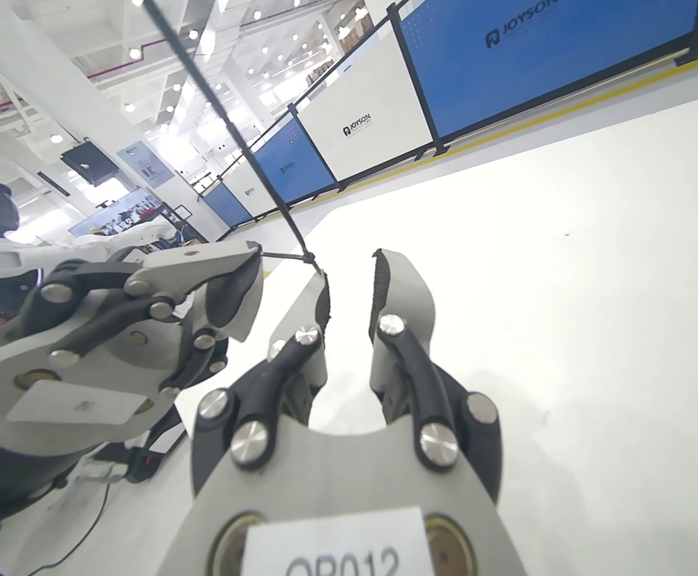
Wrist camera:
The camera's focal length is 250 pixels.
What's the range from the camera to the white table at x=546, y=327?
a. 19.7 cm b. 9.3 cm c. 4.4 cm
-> a
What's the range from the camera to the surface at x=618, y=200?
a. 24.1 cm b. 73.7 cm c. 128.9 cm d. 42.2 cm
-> a
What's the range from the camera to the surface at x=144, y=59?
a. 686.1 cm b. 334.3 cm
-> b
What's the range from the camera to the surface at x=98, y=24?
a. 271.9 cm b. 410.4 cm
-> a
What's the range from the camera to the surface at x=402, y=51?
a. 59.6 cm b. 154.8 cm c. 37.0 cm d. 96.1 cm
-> b
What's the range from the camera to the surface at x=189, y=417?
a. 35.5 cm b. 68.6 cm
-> a
